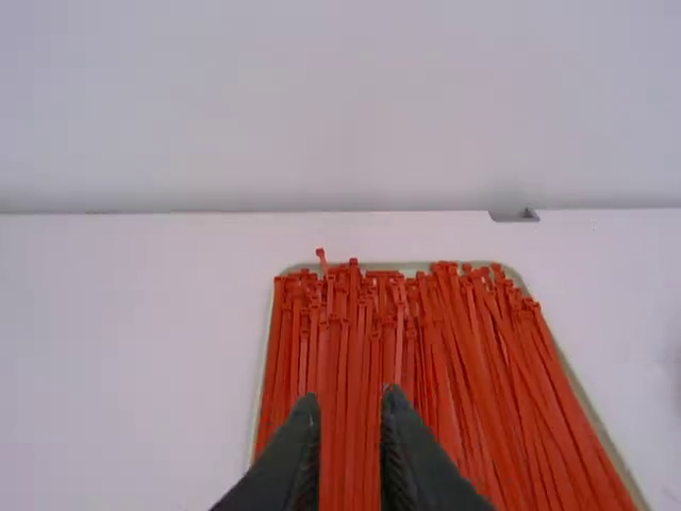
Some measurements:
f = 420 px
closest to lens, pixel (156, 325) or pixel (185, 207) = pixel (156, 325)
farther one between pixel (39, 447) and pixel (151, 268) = pixel (151, 268)
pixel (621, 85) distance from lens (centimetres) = 50
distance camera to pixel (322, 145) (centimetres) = 53
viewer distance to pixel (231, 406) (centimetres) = 33
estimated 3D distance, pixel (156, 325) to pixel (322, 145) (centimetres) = 29
